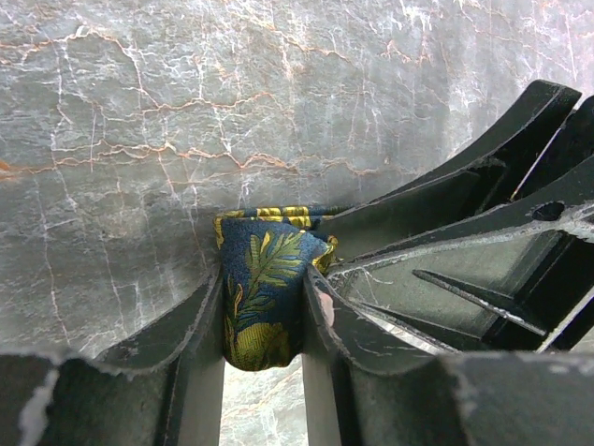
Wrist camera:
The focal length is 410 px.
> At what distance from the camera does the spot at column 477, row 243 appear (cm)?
About 14.2 cm
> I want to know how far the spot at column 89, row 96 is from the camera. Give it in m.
About 0.124 m
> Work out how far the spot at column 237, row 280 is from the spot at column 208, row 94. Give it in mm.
About 77 mm
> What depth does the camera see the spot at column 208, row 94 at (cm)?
About 15.3 cm
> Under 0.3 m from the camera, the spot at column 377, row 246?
Yes
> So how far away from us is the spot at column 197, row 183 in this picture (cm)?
About 15.3 cm
